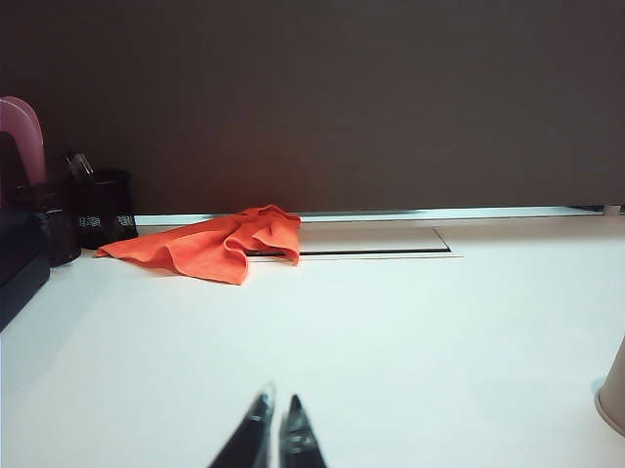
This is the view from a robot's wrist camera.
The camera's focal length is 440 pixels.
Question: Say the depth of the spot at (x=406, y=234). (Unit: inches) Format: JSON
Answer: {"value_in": 26.8}

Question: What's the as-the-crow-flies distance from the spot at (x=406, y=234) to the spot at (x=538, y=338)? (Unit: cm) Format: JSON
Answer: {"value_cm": 28.3}

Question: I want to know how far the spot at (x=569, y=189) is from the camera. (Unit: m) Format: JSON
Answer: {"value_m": 0.718}

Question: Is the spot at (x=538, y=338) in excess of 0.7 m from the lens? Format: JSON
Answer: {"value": false}

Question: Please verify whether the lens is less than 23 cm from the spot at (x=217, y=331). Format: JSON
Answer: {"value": false}

